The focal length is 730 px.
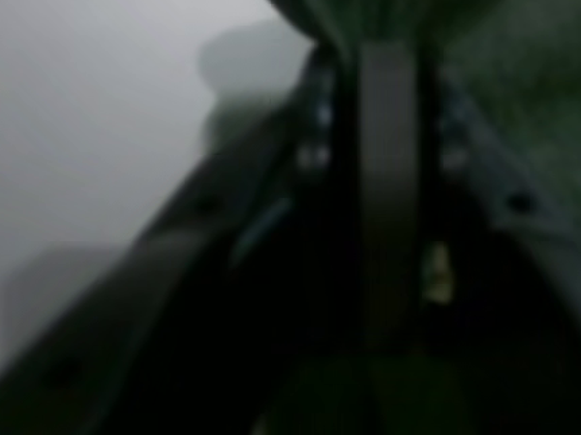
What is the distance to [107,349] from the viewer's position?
68 millimetres

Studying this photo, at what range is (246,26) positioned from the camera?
15.3cm

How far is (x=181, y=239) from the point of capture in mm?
83

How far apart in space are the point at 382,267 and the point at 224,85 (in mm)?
71

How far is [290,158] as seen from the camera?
0.096 metres

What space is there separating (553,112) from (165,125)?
0.082 meters

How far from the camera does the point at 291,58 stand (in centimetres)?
15.1

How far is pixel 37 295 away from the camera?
6.86 inches

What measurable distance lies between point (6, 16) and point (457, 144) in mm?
116

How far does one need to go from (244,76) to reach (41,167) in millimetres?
51

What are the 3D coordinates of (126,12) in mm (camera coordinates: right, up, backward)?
(-35, 45, -159)

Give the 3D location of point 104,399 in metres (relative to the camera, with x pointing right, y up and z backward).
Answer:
(-0.015, -0.014, -0.063)

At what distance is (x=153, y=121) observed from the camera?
0.162 metres

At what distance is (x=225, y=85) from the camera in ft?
0.513

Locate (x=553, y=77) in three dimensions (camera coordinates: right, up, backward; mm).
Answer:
(47, 25, -126)

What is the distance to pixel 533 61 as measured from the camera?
0.413 ft
